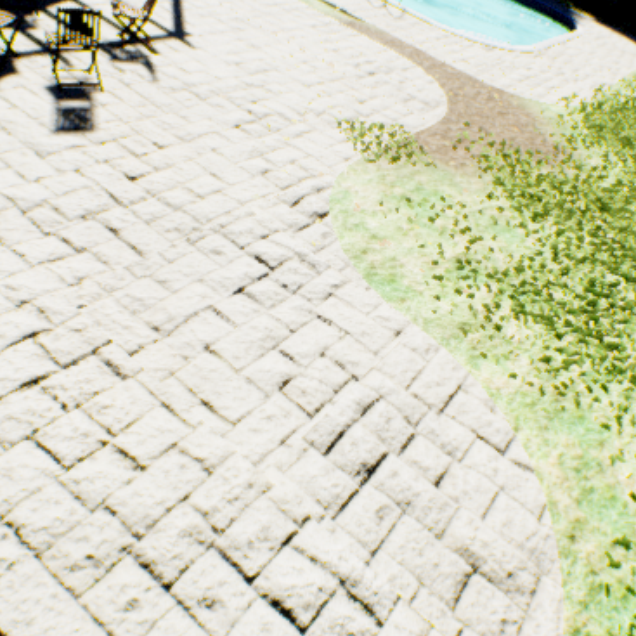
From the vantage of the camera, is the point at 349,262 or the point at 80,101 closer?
the point at 349,262

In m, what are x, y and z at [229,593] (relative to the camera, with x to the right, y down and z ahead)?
(-0.57, 1.80, 3.81)

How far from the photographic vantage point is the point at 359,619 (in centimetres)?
388

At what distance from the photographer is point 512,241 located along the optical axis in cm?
785

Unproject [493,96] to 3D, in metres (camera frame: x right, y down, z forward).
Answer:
(3.98, -5.04, 12.09)

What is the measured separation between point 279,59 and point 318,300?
21.6 feet

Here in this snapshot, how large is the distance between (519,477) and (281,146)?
5.59 m

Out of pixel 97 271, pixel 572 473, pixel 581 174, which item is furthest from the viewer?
pixel 581 174

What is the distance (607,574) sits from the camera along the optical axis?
179 inches

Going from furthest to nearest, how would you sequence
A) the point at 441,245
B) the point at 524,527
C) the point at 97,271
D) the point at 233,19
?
the point at 233,19
the point at 441,245
the point at 97,271
the point at 524,527

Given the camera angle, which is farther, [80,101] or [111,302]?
[80,101]

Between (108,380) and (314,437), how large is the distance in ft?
5.82

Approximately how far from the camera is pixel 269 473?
446cm

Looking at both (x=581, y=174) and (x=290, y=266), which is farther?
(x=581, y=174)

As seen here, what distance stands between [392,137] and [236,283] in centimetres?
482

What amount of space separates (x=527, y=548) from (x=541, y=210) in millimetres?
5862

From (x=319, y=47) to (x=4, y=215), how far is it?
8.07 metres

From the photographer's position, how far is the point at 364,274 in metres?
6.50

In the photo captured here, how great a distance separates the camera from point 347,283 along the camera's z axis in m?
6.30

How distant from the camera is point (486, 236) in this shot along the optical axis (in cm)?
777

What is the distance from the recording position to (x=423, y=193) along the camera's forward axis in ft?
26.9

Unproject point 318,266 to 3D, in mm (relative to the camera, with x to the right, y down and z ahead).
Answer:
(16, -618, 6389)

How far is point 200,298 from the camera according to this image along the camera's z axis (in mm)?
5587
